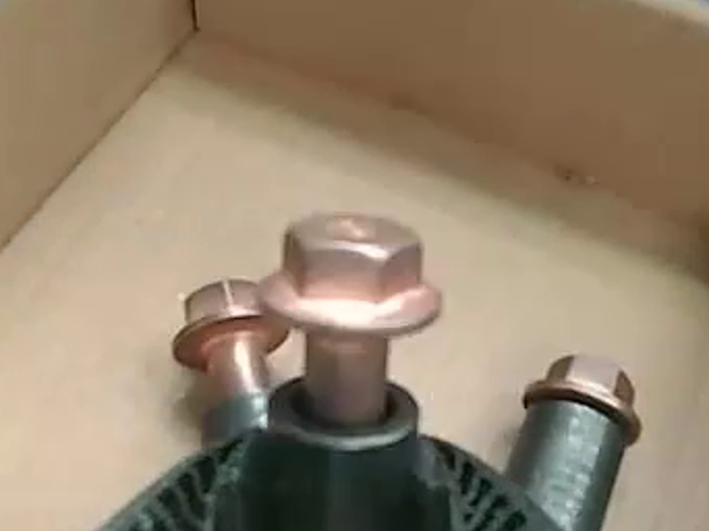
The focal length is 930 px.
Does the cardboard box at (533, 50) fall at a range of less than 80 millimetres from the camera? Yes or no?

No

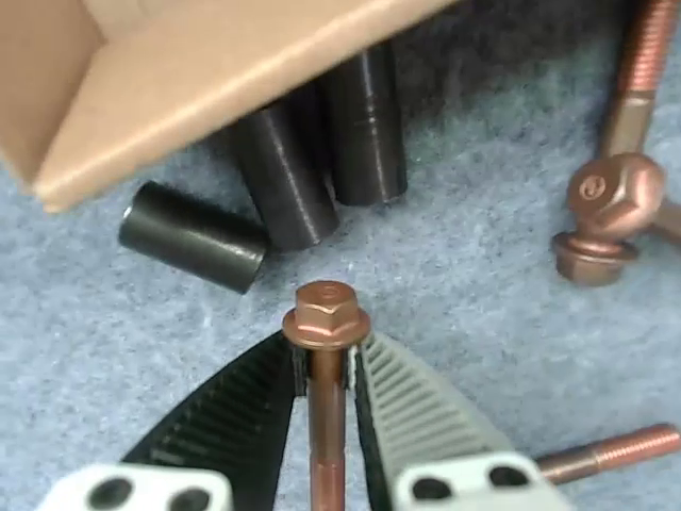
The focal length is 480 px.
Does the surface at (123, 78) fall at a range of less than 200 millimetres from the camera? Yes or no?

Yes

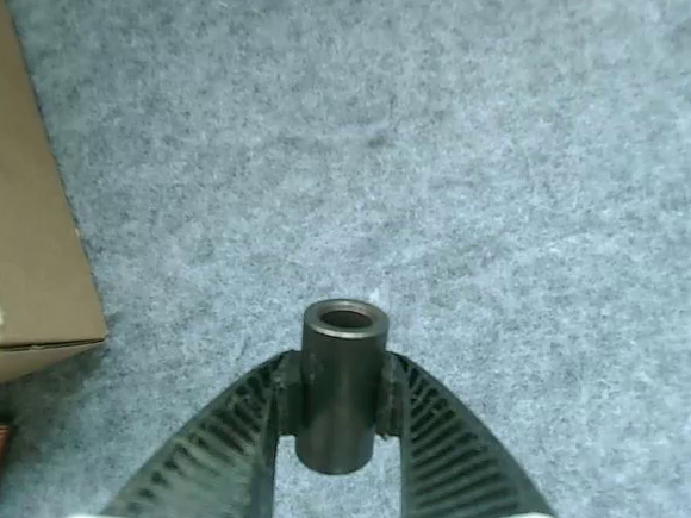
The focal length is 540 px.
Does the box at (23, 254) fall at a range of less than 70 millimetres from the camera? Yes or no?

No

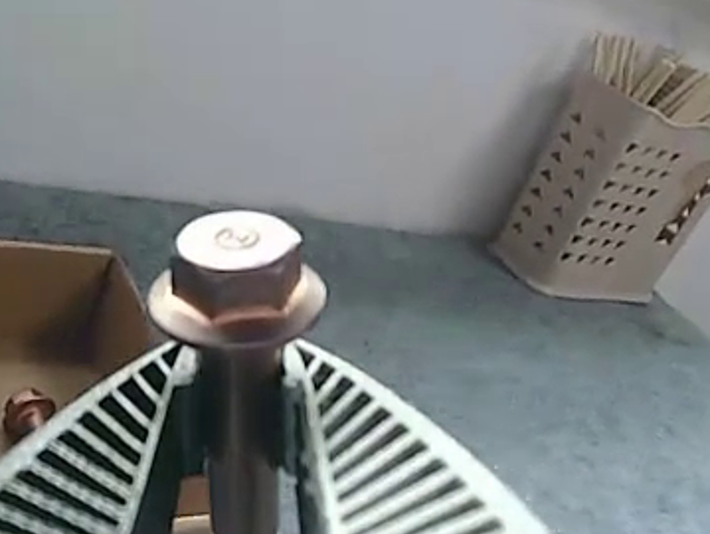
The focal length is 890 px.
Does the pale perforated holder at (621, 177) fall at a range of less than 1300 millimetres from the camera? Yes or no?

Yes

